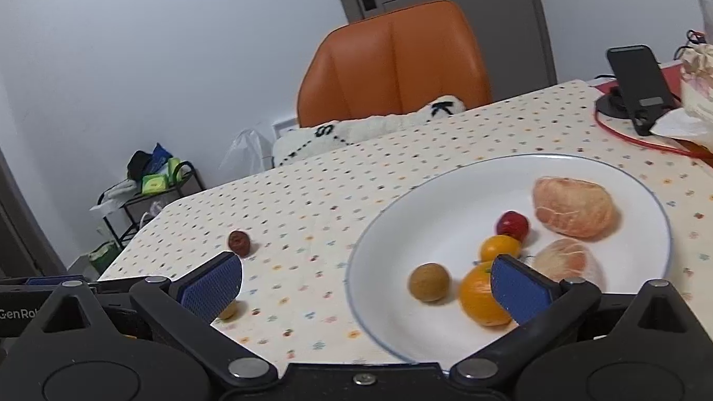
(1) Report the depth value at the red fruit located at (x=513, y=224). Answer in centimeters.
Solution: In camera coordinates, the red fruit located at (x=513, y=224) has a depth of 24.7 cm.
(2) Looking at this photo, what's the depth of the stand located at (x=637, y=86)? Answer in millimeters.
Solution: The stand located at (x=637, y=86) appears at a camera distance of 341 mm.
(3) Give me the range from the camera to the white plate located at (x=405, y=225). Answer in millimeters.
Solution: The white plate located at (x=405, y=225) appears at a camera distance of 288 mm.
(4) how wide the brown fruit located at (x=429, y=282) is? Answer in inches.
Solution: The brown fruit located at (x=429, y=282) has a width of 1.1 in.
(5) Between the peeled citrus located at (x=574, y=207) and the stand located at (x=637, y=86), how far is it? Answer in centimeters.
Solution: A straight line from the stand located at (x=637, y=86) to the peeled citrus located at (x=574, y=207) would be 22.0 cm long.
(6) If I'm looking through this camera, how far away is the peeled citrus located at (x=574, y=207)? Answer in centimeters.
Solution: The depth of the peeled citrus located at (x=574, y=207) is 23.1 cm.
